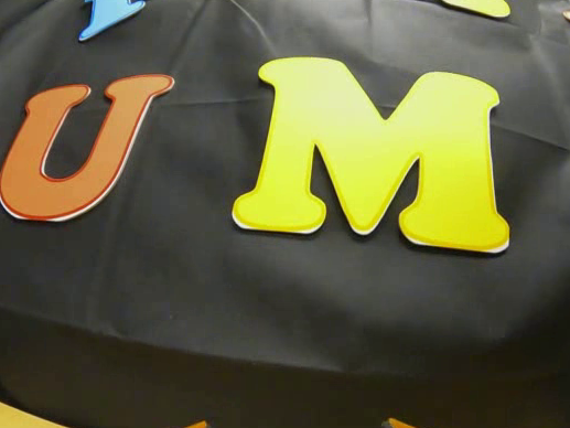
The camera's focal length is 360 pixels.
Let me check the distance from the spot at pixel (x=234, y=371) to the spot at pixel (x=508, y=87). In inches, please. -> 24.8 inches
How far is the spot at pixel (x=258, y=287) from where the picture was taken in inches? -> 14.9 inches
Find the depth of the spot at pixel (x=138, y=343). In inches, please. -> 13.9 inches
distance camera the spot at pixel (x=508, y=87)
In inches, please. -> 18.6 inches
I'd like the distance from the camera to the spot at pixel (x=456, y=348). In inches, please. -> 13.7 inches
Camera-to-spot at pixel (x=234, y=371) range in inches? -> 13.6 inches
